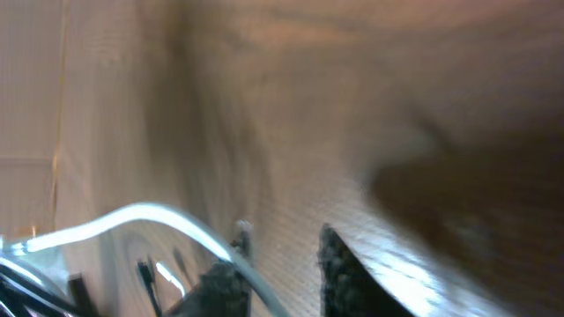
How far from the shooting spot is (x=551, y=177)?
0.078 metres

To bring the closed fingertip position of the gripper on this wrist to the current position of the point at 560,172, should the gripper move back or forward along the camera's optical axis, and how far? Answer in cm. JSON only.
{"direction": "back", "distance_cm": 1.8}

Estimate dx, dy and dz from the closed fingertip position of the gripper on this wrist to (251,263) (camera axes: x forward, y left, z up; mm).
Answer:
(76, 16, -29)

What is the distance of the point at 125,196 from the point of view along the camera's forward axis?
1.131 feet

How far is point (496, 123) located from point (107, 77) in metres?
0.468

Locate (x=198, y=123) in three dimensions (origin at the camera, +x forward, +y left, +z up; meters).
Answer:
(0.218, 0.061, 0.025)

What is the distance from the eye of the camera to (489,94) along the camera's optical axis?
0.088 m

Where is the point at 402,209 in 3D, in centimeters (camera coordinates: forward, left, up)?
(10.7, -4.6, -2.0)

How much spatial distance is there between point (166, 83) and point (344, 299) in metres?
0.253

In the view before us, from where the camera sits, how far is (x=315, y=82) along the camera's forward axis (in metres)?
0.138

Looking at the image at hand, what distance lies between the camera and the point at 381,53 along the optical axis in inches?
4.49

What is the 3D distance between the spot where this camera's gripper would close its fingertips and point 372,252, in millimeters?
43

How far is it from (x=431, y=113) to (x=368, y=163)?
0.030 m

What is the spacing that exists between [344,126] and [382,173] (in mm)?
27

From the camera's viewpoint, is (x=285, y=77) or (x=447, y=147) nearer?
(x=447, y=147)

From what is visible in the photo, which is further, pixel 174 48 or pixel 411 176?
pixel 174 48

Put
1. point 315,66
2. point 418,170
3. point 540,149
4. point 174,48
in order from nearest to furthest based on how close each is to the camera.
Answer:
point 540,149 → point 418,170 → point 315,66 → point 174,48

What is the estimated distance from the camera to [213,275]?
73 millimetres

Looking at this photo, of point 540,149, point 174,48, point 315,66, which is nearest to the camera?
point 540,149

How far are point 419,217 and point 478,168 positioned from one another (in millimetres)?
25

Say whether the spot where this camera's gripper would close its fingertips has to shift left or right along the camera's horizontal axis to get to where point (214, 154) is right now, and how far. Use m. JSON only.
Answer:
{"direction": "left", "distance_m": 0.045}

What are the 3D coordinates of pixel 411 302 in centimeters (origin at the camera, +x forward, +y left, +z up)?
(10.4, -4.8, -5.3)

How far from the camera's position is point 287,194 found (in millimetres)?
149

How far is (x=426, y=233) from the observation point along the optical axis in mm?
100

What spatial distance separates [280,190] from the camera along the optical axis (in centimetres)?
15.3

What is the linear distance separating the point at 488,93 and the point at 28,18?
0.925 metres

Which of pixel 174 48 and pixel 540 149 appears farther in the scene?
pixel 174 48
